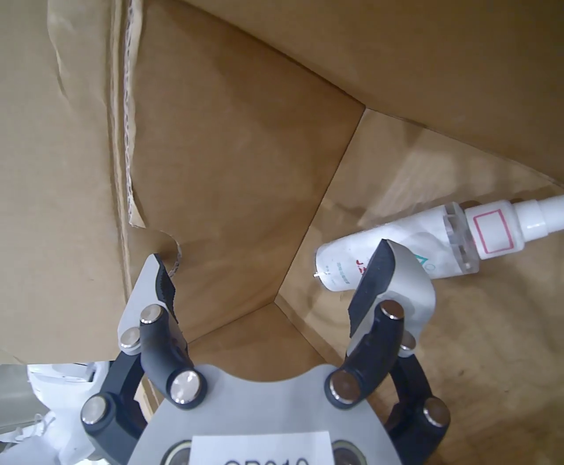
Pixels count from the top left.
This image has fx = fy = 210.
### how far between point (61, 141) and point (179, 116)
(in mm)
Roughly 54 millimetres in a straight line.

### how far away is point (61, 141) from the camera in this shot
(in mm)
Point (61, 141) sits about 90 millimetres away.

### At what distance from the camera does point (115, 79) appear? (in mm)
It's about 81 millimetres away.

